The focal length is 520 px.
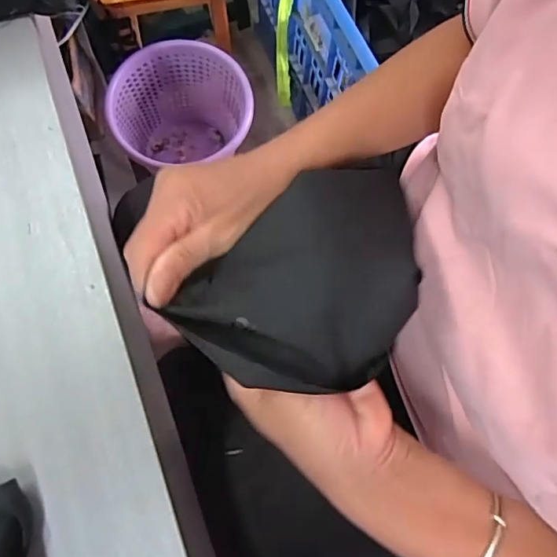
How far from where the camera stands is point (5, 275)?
41.6 cm

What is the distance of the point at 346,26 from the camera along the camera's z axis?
765 millimetres

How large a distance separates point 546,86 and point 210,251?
196 mm

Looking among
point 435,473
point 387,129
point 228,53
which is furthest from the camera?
point 228,53

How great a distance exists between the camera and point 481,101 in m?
0.27

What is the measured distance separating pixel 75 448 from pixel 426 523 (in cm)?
24.2

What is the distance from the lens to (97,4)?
82.5 centimetres

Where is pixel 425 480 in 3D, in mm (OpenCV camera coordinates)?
(82, 110, 319)

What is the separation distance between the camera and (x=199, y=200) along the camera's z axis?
0.30 metres

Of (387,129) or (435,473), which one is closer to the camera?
(435,473)

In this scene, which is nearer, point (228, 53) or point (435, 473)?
point (435, 473)

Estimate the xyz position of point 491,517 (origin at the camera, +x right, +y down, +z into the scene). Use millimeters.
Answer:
(117, 128, 315)

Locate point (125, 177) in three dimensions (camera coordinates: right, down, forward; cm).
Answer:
(-30.3, -20.5, 99.2)

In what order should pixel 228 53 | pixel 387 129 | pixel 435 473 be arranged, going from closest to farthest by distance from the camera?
pixel 435 473 → pixel 387 129 → pixel 228 53

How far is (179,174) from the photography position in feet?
0.99

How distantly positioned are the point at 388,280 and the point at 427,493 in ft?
0.40

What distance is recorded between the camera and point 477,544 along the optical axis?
0.31 meters

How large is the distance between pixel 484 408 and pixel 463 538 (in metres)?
0.07

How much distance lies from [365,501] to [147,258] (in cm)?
18.1

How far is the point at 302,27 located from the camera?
3.200 ft

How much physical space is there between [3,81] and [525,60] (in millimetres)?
440

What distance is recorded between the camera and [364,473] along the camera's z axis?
1.013 feet
